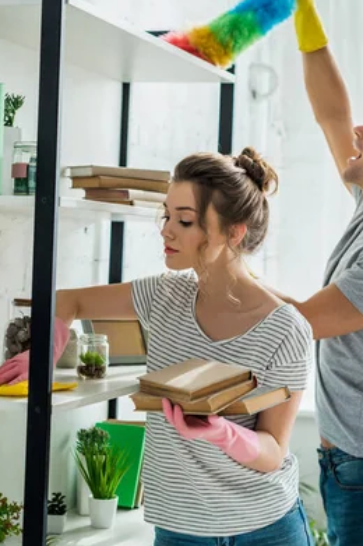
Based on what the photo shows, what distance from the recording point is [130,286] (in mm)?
2013

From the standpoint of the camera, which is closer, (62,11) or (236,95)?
(62,11)

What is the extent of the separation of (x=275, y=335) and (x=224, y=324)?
103 mm

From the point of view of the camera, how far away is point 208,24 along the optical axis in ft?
7.41

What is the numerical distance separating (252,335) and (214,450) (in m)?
0.20

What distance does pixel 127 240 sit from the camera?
109 inches

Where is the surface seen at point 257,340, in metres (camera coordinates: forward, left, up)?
(1.83, -0.13, -0.11)

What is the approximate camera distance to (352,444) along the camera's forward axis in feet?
7.29

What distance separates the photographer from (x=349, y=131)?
2.63 meters

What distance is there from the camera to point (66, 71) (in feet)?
7.66

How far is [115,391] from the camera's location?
6.22ft

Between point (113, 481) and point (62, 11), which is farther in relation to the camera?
point (113, 481)

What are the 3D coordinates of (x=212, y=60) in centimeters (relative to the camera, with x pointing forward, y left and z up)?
(228, -7, 45)

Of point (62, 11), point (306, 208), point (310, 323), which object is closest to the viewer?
point (62, 11)

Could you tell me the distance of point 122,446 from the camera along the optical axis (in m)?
2.39

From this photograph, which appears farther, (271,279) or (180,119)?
(271,279)

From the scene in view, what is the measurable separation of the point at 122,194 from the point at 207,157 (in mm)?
201

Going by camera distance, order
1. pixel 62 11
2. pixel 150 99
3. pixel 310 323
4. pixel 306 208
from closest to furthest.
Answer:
pixel 62 11
pixel 310 323
pixel 150 99
pixel 306 208

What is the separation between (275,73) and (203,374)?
1.99 meters

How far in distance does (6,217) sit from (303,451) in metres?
1.59

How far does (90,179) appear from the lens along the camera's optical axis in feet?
6.47

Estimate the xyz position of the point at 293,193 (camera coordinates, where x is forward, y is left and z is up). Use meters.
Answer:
(3.51, -0.36, 0.26)

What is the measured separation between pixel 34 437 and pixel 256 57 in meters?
2.03
